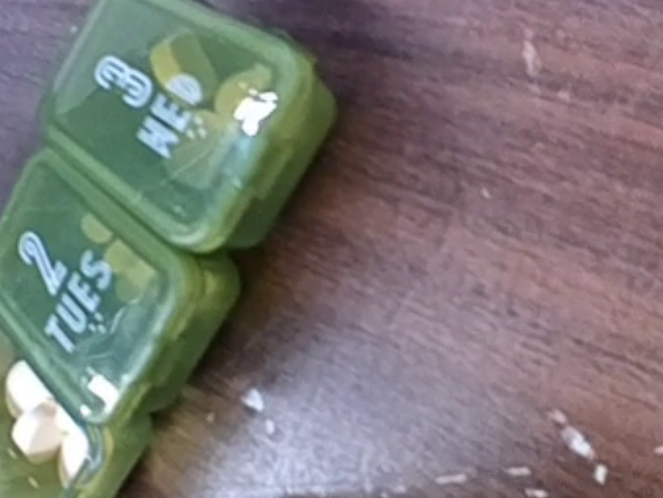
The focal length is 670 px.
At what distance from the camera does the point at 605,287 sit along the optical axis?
3.24 inches

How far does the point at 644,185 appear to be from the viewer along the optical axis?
81 millimetres

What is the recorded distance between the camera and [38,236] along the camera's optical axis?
93mm

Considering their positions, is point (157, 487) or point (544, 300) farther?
point (157, 487)

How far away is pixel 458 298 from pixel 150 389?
0.044 meters

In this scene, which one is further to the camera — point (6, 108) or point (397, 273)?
point (6, 108)

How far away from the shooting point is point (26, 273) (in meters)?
0.093

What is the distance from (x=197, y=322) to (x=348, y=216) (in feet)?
0.092

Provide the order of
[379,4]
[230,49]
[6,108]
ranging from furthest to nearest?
[6,108] → [379,4] → [230,49]

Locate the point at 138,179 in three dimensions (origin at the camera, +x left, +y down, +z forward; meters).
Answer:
(0.025, -0.009, 0.083)

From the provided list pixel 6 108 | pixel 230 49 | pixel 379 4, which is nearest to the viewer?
pixel 230 49

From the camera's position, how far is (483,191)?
0.091m

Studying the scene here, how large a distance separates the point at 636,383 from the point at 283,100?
0.057 m

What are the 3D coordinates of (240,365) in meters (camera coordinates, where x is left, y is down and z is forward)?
(0.014, 0.019, 0.104)

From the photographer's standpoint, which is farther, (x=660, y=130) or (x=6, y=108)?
(x=6, y=108)

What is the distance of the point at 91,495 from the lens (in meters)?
0.092

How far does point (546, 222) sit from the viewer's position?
0.087m

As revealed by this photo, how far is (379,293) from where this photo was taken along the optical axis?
0.096 m

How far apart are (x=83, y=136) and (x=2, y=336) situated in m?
0.042

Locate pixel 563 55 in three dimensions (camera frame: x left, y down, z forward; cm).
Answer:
(-3.3, -2.6, 8.7)

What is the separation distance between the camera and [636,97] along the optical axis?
83 millimetres

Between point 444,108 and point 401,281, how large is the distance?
1.00 inches

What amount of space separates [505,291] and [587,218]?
0.015m
